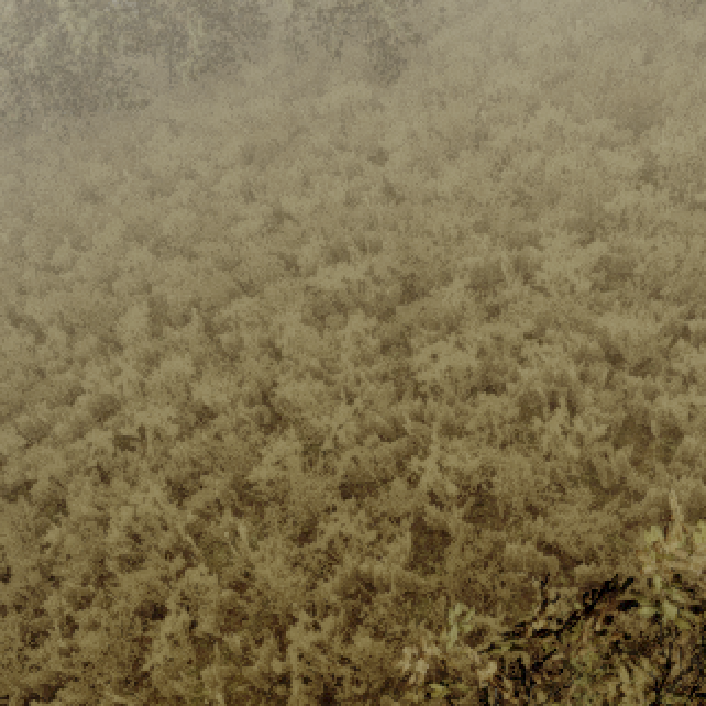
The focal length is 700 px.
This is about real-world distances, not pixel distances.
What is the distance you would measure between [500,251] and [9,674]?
6162mm

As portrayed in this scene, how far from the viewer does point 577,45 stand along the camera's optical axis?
11.3 metres

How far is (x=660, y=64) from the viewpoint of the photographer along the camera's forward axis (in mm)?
10096

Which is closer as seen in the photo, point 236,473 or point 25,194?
point 236,473

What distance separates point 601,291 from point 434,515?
325 centimetres

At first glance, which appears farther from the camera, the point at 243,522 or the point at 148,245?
the point at 148,245

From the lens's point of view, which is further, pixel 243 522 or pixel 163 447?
pixel 163 447

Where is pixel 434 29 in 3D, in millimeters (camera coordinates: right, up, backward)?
(1384, 5634, -13291)

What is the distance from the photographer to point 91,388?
806 cm

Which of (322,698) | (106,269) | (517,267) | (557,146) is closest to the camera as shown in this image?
(322,698)

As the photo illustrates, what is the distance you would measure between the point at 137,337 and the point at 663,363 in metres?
5.80

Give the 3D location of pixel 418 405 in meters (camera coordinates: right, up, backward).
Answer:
(0.59, -0.52, -6.58)

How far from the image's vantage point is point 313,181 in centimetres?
1028

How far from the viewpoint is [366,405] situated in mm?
6877

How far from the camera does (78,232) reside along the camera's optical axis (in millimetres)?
11146

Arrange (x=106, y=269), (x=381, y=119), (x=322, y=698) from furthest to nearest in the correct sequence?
(x=381, y=119)
(x=106, y=269)
(x=322, y=698)

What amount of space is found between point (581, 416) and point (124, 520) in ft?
13.2

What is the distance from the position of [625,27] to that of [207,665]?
10385 millimetres

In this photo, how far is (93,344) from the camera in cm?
876

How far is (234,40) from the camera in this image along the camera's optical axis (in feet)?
44.9

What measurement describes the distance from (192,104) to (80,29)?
228 centimetres

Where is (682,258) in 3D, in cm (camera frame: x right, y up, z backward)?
(303, 83, -687)

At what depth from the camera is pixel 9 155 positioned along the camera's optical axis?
14.1 m
